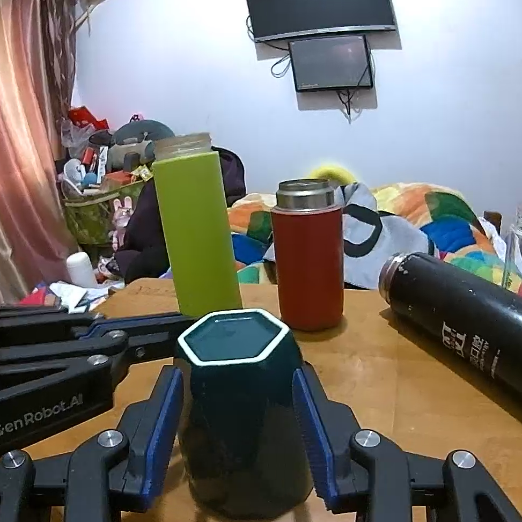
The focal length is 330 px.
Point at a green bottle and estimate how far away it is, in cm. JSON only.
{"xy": [186, 169], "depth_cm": 26.3}
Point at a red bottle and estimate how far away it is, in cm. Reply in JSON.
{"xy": [308, 215], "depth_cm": 24.4}
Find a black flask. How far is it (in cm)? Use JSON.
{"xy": [466, 324], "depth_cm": 19.3}
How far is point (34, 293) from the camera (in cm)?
85.3
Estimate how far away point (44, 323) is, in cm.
13.9
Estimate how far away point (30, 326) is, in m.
0.135
